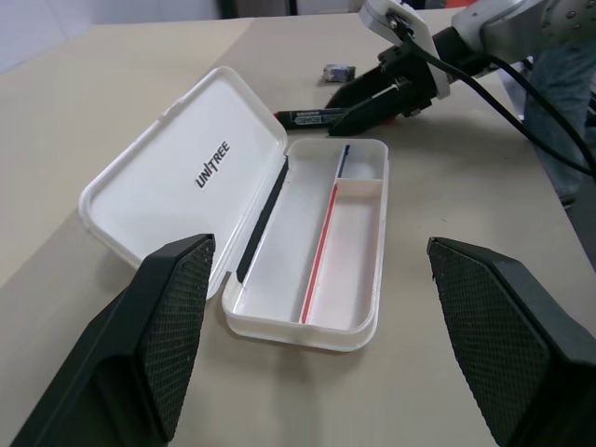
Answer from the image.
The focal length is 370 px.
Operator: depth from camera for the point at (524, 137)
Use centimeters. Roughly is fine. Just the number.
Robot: 32
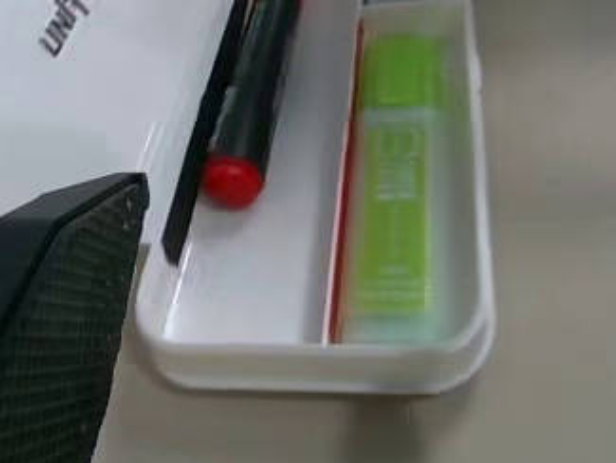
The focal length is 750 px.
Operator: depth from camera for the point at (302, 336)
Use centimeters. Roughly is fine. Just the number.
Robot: 19
